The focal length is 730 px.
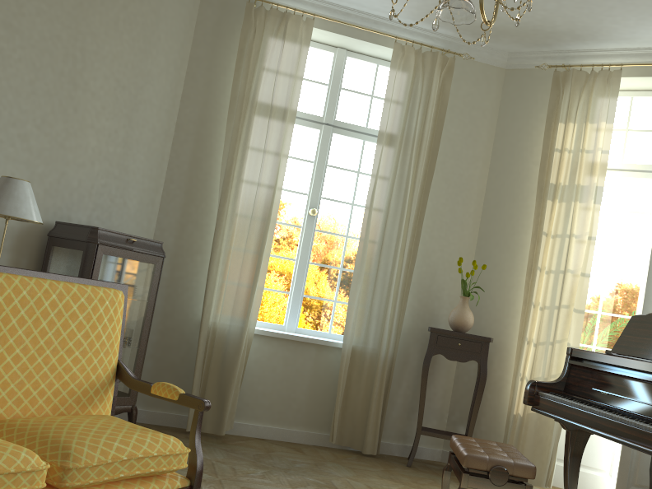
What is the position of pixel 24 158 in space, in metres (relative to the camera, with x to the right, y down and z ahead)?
(-1.95, -0.55, 4.82)

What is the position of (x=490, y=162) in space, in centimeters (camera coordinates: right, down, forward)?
(145, -72, 640)

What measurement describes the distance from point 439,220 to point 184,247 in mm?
2155

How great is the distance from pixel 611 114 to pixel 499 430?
107 inches

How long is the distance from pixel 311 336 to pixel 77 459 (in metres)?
3.96

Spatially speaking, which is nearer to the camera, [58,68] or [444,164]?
[58,68]

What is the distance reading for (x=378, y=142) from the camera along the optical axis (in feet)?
19.7

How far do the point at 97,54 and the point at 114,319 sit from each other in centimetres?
274

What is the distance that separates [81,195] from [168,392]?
8.65ft

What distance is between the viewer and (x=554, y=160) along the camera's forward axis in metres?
5.91

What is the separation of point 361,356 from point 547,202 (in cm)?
198

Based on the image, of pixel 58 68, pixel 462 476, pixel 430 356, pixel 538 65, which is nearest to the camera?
pixel 462 476

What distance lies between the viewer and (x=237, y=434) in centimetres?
584

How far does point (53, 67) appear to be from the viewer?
4920 millimetres

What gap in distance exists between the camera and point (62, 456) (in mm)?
2363

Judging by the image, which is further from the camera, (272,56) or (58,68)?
(272,56)

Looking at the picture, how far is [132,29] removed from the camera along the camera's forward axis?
542 centimetres

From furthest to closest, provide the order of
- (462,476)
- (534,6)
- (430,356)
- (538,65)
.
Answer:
(538,65)
(430,356)
(534,6)
(462,476)

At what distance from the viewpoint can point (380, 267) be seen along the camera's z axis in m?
5.98

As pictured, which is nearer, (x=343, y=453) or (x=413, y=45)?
(x=343, y=453)

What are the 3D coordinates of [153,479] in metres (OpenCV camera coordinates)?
(-0.63, 0.86, 2.70)

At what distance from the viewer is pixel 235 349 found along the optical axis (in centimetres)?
562

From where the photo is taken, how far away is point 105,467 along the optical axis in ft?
8.01
